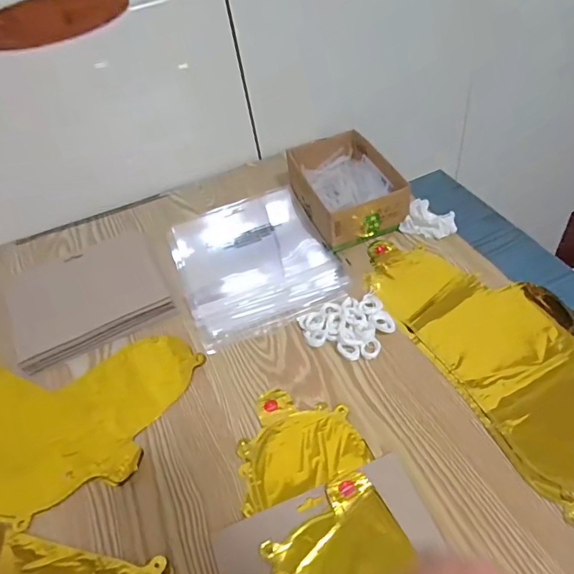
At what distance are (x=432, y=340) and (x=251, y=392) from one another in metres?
0.222

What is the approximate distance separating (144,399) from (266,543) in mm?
224

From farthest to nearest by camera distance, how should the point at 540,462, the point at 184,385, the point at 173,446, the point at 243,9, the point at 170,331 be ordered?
the point at 243,9, the point at 170,331, the point at 184,385, the point at 173,446, the point at 540,462

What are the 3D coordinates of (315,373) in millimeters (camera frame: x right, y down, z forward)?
(34, 102, 535)

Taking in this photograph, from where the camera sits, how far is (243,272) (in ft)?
2.226

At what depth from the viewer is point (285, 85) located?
1073 millimetres

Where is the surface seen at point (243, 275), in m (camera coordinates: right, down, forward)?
(-0.060, -0.015, 0.673)

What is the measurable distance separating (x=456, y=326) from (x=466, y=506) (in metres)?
0.210

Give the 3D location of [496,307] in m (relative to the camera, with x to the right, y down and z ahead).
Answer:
(0.256, 0.026, 0.551)

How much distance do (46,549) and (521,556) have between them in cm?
43.3

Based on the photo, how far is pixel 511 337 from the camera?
0.522 m

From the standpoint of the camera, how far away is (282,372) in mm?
540

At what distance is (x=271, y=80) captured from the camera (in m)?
1.067

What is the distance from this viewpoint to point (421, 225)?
0.674 m

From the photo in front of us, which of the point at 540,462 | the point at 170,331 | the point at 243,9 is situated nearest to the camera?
the point at 540,462

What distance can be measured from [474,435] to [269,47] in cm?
90.6

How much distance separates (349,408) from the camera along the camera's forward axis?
1.631ft

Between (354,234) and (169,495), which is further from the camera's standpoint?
(354,234)

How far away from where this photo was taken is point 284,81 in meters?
1.070

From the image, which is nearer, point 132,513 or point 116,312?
point 132,513

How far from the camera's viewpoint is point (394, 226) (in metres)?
0.679

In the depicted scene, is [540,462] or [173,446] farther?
[173,446]

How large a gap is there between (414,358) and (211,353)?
244 millimetres
